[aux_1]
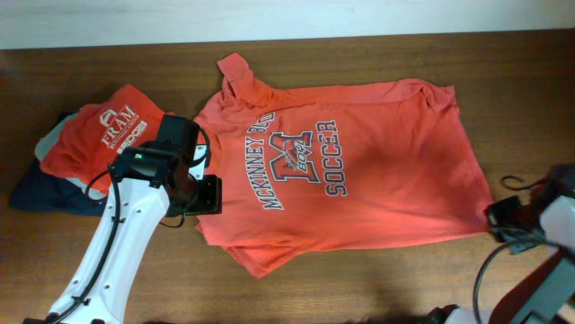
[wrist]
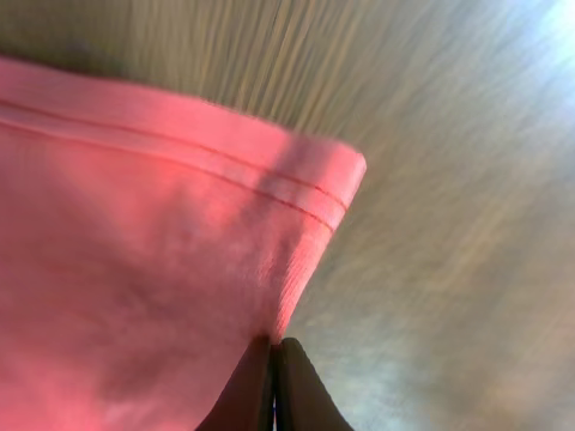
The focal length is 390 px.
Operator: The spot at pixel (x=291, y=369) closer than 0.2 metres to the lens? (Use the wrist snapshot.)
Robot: yes
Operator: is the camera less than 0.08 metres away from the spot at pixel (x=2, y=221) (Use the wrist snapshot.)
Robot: no
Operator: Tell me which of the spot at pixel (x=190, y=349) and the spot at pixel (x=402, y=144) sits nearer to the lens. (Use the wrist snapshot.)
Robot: the spot at pixel (x=402, y=144)
